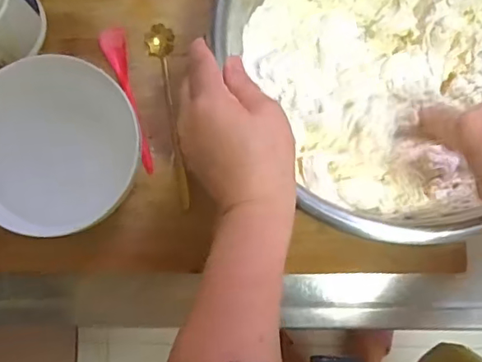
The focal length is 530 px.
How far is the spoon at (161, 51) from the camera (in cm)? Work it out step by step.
Edges: (164, 25), (183, 209)
Actual size across the line of sight ≈ 16.9 cm
Size in the image = √((183 - 164)² + (209 - 25)²) = 185 px
Distance from the camera = focal length · actual size / size in the image = 530 · 16.9 / 185 = 48.4 cm
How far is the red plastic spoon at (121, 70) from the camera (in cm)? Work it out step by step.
Edges: (109, 28), (146, 172)
Actual size across the line of sight ≈ 13.8 cm
Size in the image = √((146 - 109)² + (172 - 28)²) = 149 px
Distance from the camera = focal length · actual size / size in the image = 530 · 13.8 / 149 = 49.1 cm
